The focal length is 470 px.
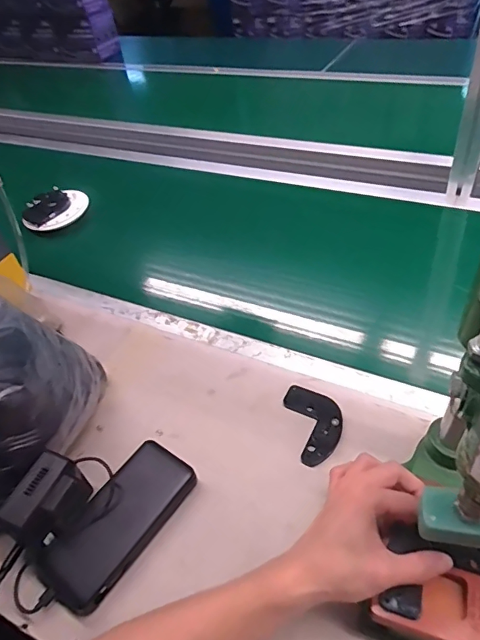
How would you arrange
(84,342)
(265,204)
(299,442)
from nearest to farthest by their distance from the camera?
1. (299,442)
2. (84,342)
3. (265,204)

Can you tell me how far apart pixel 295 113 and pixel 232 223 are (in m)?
1.094

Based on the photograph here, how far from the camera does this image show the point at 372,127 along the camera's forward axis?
2005mm

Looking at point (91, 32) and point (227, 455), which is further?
point (91, 32)

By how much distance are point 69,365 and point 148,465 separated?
0.138 m

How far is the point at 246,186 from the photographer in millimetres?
1206

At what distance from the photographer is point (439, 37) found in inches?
73.57

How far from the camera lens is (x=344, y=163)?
44.99 inches

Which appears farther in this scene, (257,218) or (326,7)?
(326,7)

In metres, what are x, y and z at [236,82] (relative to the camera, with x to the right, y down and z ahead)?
(-0.013, -1.039, 2.040)

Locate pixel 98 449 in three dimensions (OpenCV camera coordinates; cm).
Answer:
(-16.4, 15.0, 55.2)

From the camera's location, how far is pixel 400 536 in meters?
0.401

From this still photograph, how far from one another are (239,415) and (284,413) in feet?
0.178

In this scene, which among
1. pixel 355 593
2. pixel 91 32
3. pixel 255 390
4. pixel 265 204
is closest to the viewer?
pixel 355 593

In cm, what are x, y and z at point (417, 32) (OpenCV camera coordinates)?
(71.8, -116.3, 187.9)

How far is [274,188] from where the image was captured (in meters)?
1.214

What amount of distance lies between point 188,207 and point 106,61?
2.751 ft

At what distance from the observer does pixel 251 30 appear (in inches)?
80.38

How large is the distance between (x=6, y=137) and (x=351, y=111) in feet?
4.452

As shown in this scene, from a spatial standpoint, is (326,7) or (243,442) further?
(326,7)

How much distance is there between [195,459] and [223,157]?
851 millimetres

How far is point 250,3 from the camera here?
194.2cm

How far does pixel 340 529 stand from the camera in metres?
0.371
